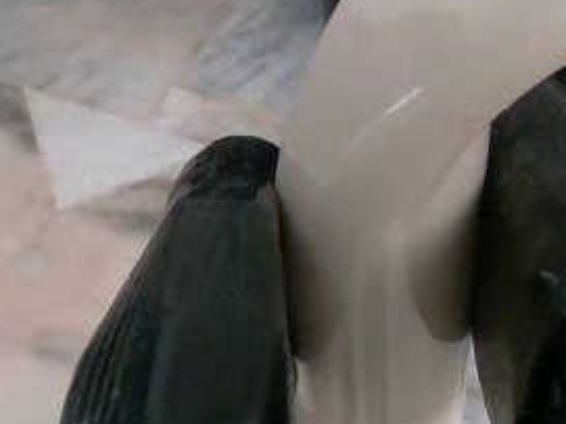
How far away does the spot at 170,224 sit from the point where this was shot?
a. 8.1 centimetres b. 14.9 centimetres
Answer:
a
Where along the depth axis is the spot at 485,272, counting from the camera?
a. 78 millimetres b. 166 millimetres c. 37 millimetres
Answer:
a
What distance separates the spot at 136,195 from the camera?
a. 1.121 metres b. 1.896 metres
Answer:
a
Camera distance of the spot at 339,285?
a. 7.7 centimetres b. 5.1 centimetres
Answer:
a
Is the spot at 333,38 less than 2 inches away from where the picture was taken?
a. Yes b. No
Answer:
b
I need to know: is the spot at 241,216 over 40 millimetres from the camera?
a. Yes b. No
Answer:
a
